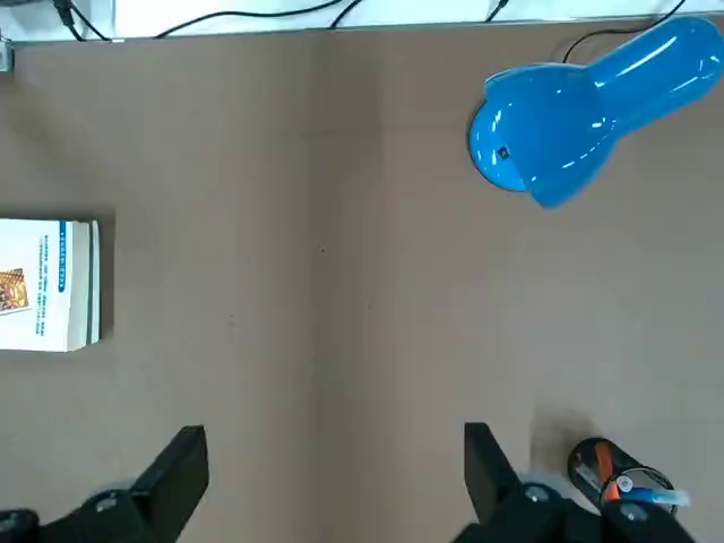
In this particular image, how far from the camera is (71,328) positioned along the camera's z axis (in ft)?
1.864

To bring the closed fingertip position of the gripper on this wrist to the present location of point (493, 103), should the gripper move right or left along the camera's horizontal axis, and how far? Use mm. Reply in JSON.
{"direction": "right", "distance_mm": 96}

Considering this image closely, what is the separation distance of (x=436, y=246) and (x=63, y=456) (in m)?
0.601

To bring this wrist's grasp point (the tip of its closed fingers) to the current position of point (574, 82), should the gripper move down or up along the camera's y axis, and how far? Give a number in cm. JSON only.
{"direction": "up", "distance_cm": 17.9}

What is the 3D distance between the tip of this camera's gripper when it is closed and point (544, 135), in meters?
0.233

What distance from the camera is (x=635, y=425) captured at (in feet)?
1.973

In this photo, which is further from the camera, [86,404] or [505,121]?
[86,404]

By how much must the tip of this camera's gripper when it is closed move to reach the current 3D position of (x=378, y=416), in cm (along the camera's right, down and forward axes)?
(2.9, 14.4, 45.1)

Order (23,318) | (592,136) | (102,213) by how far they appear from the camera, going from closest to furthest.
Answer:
(592,136)
(23,318)
(102,213)

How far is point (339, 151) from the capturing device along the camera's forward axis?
60.0 cm

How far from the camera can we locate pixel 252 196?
1.980 feet

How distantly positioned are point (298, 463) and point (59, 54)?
2.162 feet

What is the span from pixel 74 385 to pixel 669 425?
0.833 meters

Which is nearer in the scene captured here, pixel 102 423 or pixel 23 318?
pixel 23 318

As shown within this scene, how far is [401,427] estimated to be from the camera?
60.6cm

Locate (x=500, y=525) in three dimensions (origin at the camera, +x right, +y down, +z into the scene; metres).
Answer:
(0.026, 0.048, 0.083)

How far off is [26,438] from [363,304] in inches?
20.21

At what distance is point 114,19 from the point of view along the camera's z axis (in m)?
0.603

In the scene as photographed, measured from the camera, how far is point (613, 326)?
0.599m

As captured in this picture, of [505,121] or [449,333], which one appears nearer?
[505,121]

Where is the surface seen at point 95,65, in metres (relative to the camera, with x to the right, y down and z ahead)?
(-0.373, -0.290, 0.604)

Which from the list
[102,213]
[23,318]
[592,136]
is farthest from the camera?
[102,213]

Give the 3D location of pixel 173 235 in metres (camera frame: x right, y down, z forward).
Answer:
(-0.264, -0.052, 0.607)

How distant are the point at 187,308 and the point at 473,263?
40.1cm

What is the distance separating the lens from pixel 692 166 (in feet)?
1.944

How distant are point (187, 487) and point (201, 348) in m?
0.517

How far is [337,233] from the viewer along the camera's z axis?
1.977 feet
